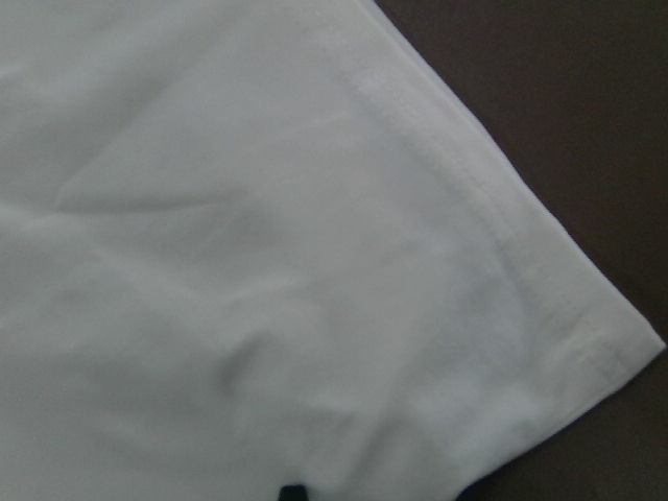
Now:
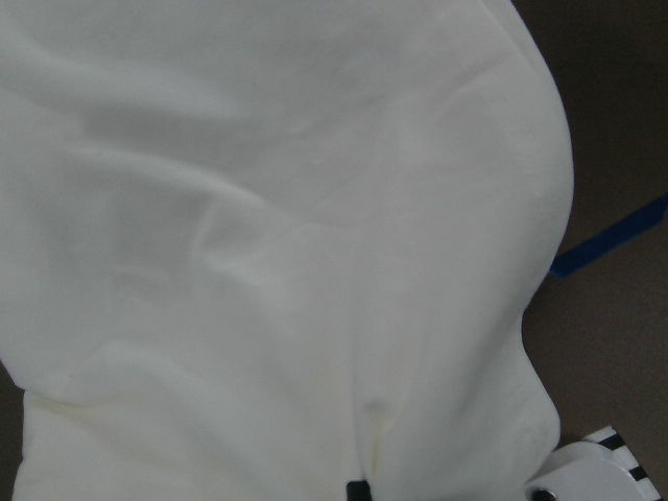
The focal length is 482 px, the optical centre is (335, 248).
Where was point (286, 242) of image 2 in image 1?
out of view
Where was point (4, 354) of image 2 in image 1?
out of view
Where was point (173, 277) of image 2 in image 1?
out of view
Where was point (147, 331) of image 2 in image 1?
out of view
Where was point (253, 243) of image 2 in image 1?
out of view
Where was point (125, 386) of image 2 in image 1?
out of view
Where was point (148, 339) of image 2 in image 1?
out of view
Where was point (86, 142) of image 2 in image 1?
out of view
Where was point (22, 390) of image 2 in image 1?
out of view
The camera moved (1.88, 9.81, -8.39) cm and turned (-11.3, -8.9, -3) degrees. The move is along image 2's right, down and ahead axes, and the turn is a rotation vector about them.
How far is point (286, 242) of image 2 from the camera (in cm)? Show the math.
Same point in image 1: out of view, so can't triangulate
Depth ≈ 24.1 cm
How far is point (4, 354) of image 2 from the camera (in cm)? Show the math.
Same point in image 1: out of view, so can't triangulate
Depth ≈ 27.7 cm
